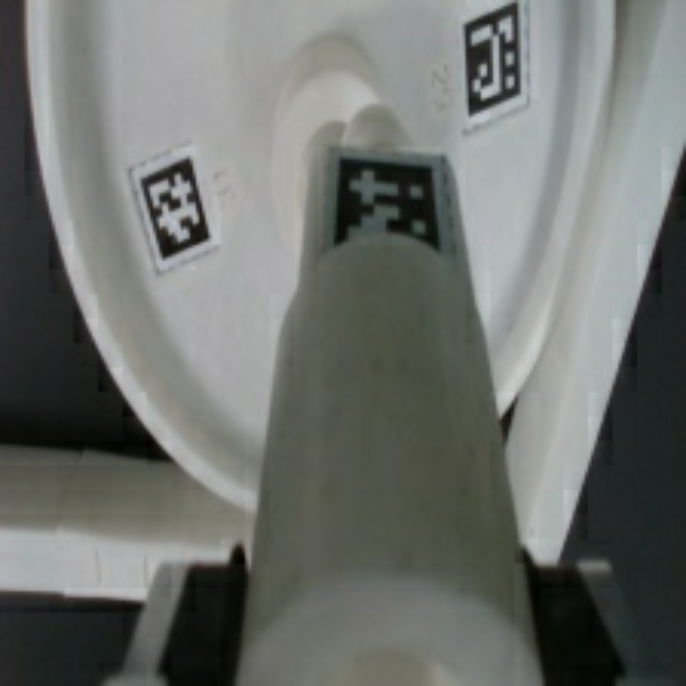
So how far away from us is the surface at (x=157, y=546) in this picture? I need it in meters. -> Around 0.199m.
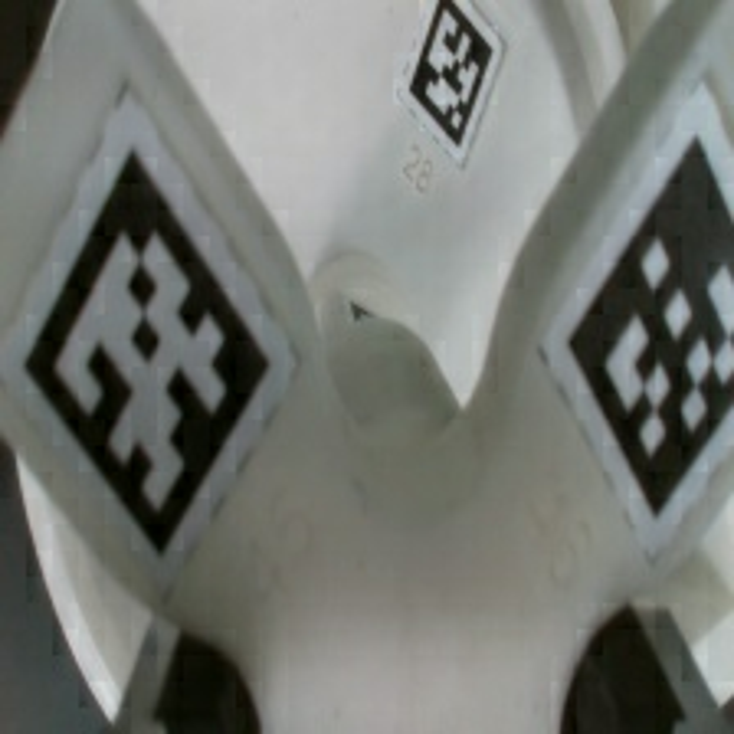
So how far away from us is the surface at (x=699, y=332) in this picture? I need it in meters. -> Around 0.063m.
